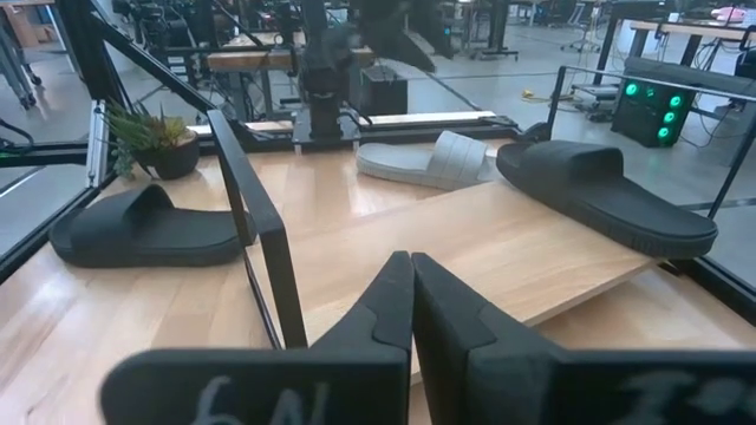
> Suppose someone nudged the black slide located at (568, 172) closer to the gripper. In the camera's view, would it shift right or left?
left
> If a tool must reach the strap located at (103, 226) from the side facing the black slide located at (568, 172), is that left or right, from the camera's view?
right
